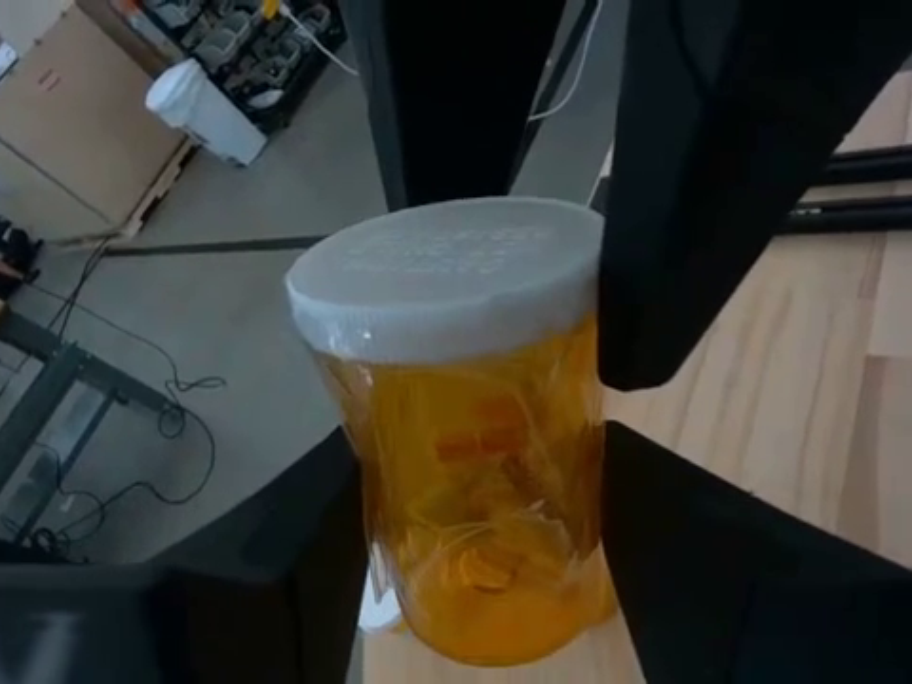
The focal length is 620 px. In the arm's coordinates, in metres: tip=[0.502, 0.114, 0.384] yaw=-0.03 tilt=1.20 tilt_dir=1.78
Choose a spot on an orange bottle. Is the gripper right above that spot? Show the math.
Orange bottle: at (470, 447)
Spot straight below the gripper: (492, 454)
Gap right in the picture ≈ 0.011 m (as if seen from straight overhead; perspective puts the point's pixel left of the landing spot)
Gap up in the picture ≈ -0.019 m
Picture right, in the arm's axes = (cos(yaw), sin(yaw)) = (cos(-0.03), sin(-0.03)) = (1.000, -0.030)
Picture up, in the arm's axes = (-sin(yaw), cos(yaw)) = (0.030, 1.000)
Move = gap right × picture right + gap up × picture up = 0.011 × (1.000, -0.030) + (-0.019) × (0.030, 1.000) = (0.010, -0.019) m
New position = tip + move = (0.502, 0.114) + (0.010, -0.019) = (0.512, 0.095) m
Distance to move = √(0.010² + (-0.019)²) = 0.021 m
Lined up (within 0.02 m)? 0.021 ≥ 0.02, so no
